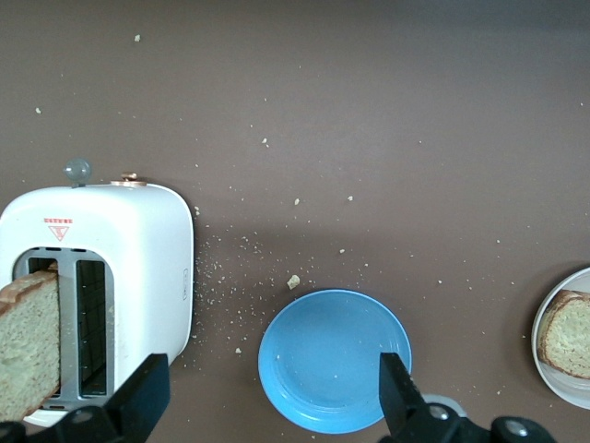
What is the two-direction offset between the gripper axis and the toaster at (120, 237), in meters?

Left 0.141 m, then up 0.040 m

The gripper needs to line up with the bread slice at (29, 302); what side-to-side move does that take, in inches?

Left 7.9 in

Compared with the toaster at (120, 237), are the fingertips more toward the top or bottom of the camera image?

Bottom

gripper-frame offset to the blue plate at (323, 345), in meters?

Right 0.043 m, then down 0.124 m, then forward 0.300 m

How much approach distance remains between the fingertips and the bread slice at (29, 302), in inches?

4.5 in

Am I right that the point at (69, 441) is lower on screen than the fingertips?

Yes

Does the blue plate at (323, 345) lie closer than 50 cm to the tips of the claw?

Yes

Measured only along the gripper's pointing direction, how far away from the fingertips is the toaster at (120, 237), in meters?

0.142 m

